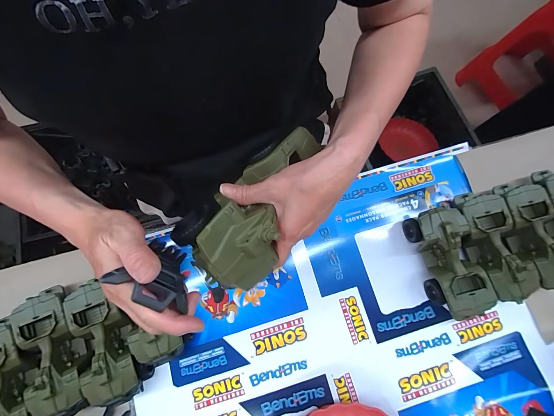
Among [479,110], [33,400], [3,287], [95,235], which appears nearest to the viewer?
[95,235]

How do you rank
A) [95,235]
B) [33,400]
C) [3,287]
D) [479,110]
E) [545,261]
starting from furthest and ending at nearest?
[479,110] → [3,287] → [545,261] → [33,400] → [95,235]

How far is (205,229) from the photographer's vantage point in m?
0.220

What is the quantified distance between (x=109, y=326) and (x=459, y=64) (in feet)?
6.048

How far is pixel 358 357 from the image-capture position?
47.0 centimetres

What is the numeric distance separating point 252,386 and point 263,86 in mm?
461

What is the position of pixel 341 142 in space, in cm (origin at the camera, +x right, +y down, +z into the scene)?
(5.6, -5.6, 23.4)

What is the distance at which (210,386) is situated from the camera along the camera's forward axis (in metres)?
0.456

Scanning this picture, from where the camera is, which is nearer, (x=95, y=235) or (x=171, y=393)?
(x=95, y=235)

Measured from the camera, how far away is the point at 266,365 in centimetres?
46.4

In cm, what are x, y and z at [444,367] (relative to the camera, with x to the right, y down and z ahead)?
(28.9, 27.4, 46.5)

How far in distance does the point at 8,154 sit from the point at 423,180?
2.051 ft

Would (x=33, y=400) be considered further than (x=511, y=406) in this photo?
No

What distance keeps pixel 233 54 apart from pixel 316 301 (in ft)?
1.369

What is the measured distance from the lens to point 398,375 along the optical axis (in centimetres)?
46.4

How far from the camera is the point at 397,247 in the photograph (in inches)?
21.62

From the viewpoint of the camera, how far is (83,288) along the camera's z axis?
1.396 ft

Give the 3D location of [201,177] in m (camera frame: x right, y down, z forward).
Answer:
(-0.085, -0.034, 0.301)

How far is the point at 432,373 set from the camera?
1.518ft

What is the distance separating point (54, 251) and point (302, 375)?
1023mm

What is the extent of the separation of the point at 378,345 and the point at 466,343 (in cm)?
15.4

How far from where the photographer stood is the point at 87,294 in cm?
42.5

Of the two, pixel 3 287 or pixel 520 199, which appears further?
pixel 3 287
